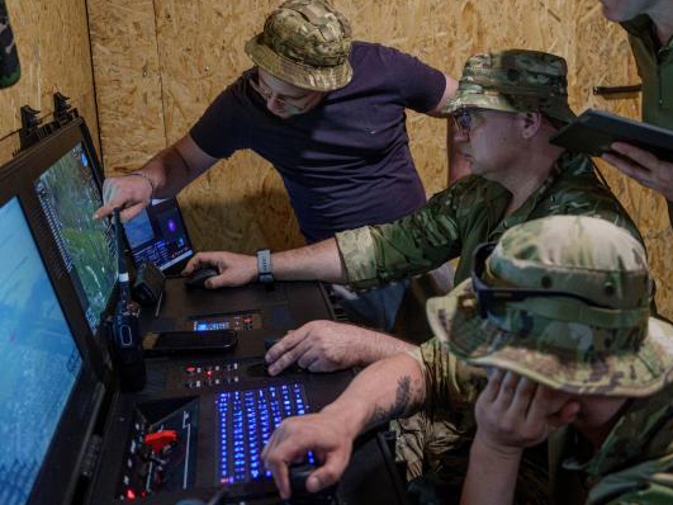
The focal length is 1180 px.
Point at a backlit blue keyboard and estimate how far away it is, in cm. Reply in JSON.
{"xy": [252, 428], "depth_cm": 170.8}
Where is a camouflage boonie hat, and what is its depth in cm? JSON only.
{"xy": [567, 322], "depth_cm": 140.1}
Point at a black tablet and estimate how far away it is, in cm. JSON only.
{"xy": [636, 135], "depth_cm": 182.9}
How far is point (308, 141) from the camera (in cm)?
263.0
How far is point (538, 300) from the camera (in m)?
1.408
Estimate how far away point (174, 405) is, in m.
1.821
